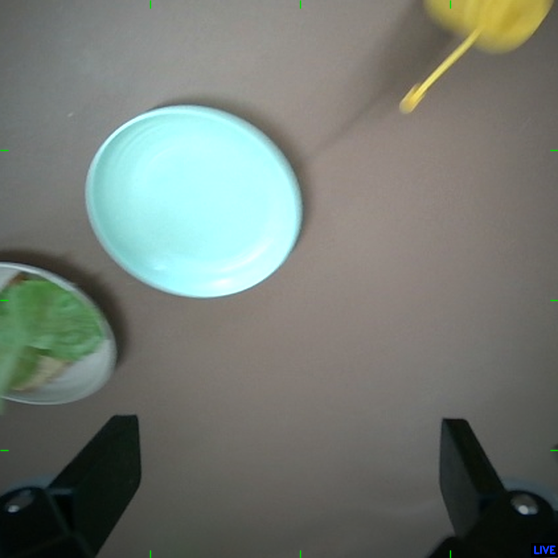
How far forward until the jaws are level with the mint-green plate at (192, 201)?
approx. 355 millimetres
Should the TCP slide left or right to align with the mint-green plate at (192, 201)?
left
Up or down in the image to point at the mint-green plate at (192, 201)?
up
